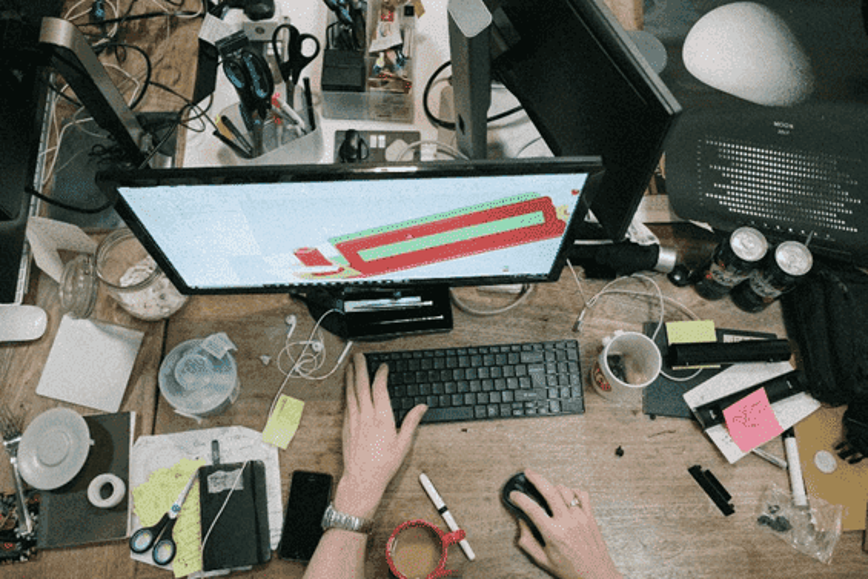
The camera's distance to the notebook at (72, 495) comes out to 38.9 inches.
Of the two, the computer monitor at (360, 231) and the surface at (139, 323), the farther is the surface at (139, 323).
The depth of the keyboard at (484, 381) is 41.5 inches.
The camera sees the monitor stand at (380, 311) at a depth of 42.7 inches.
